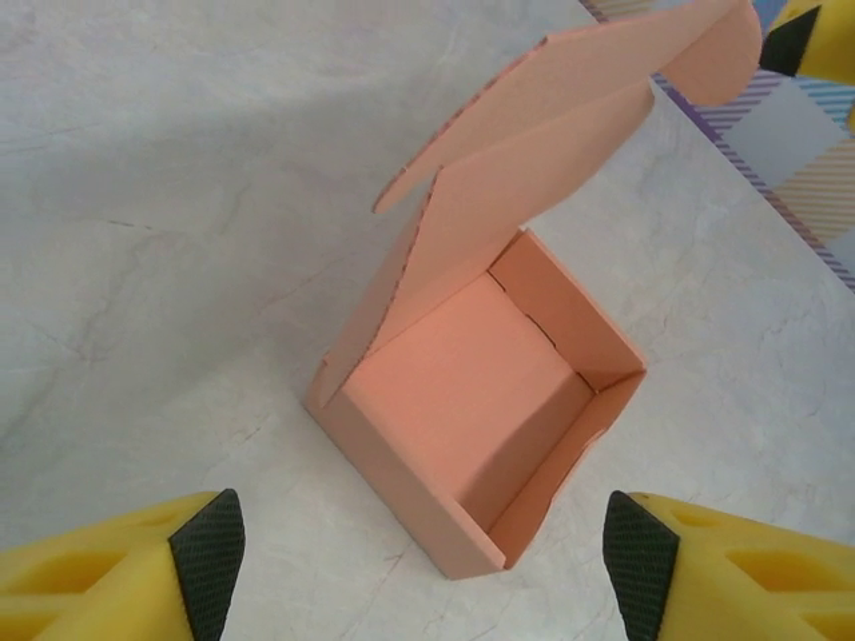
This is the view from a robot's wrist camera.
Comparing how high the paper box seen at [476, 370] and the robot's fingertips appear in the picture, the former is higher.
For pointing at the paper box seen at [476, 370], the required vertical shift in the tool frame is down.
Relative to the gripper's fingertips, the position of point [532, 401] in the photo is higher.
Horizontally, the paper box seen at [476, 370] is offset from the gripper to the right.
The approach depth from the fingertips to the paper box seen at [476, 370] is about 174 mm.
